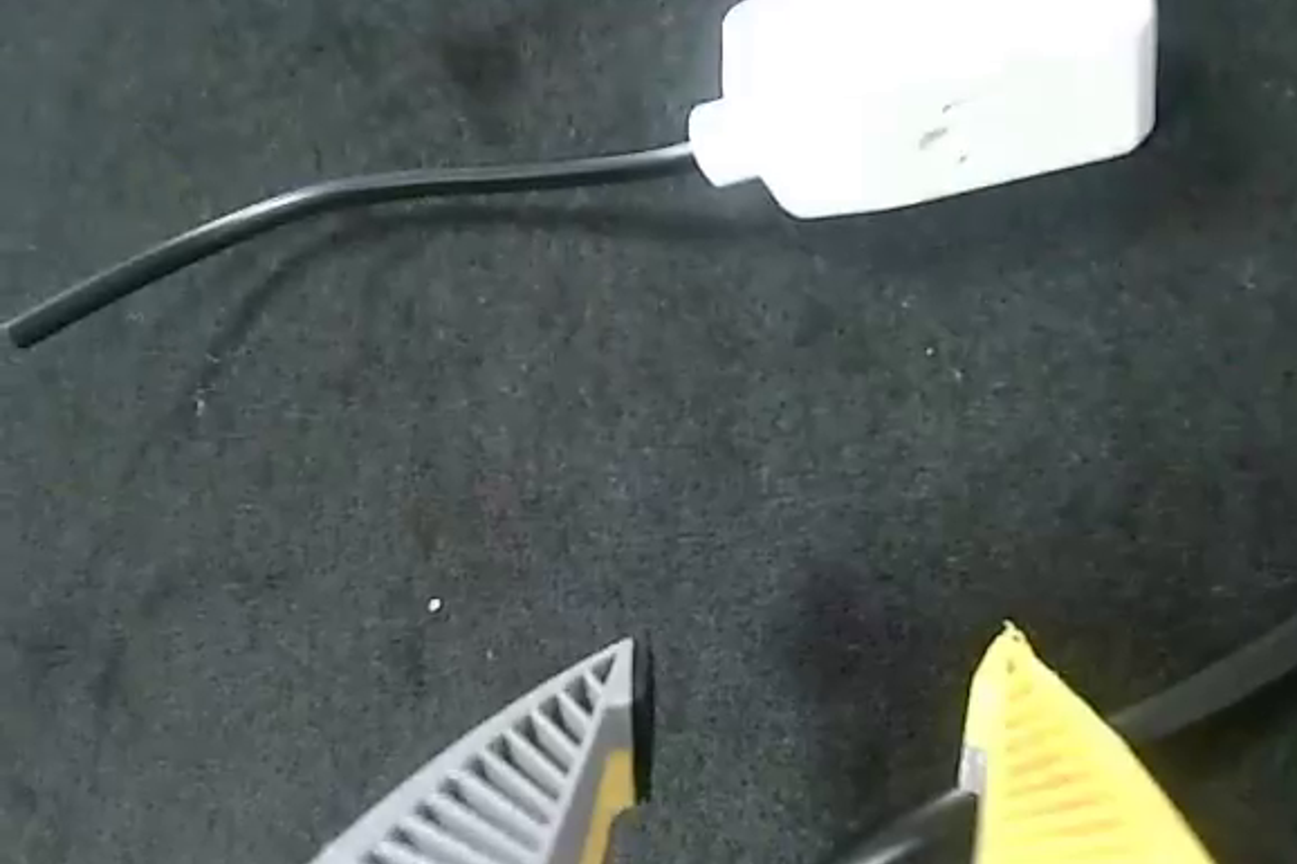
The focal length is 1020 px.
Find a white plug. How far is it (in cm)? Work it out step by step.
Pixel: (869, 99)
Edges: (712, 103), (1154, 103)
Size in pixels = 1154 - 712 = 442 px
Actual size ~ 5.4 cm
Distance = focal length * actual size / size in pixels = 1020 * 5.4 / 442 = 12.5 cm
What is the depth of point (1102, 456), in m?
0.130
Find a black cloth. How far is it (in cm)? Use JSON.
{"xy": [1105, 405], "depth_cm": 13.1}
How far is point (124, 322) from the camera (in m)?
0.196
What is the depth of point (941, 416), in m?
0.138
